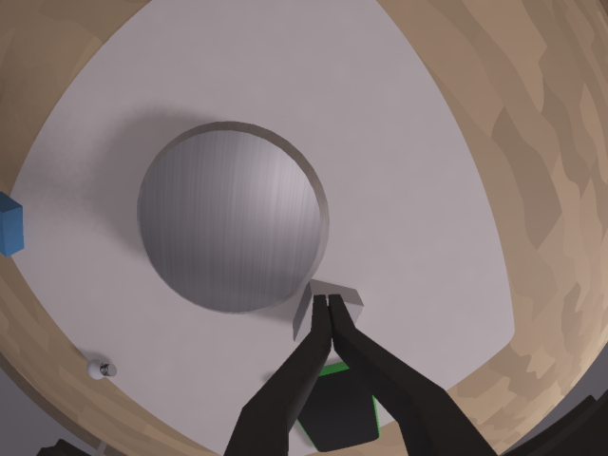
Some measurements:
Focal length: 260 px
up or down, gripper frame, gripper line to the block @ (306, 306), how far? Shift 16 mm down to line up.
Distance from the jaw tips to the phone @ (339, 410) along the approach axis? Something like 38 mm.
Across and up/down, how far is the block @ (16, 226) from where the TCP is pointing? 240 mm left and 29 mm up should do it.
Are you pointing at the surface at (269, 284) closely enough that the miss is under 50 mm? Yes
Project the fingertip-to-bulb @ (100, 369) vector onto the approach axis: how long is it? The bulb @ (100, 369) is 23 mm ahead.
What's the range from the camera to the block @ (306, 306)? That's 130 mm.
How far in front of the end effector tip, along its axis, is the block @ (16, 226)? The block @ (16, 226) is 23 mm ahead.
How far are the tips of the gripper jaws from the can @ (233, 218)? Around 51 mm to the can @ (233, 218).
